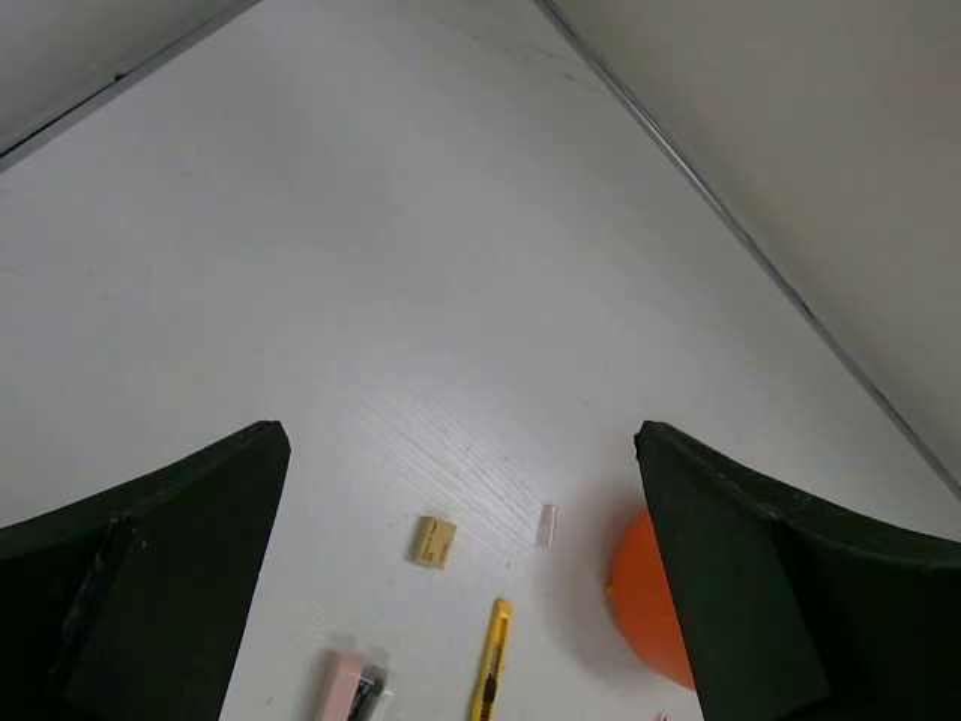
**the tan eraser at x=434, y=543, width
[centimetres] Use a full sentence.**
For the tan eraser at x=434, y=543, the width is 2.8 cm.

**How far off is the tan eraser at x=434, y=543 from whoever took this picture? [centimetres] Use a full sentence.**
The depth of the tan eraser at x=434, y=543 is 41.2 cm.

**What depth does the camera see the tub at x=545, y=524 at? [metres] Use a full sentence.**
In this image, the depth of the tub at x=545, y=524 is roughly 0.465 m.

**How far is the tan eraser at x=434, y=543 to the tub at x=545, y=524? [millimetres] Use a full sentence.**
From the tan eraser at x=434, y=543 to the tub at x=545, y=524 it is 99 mm.

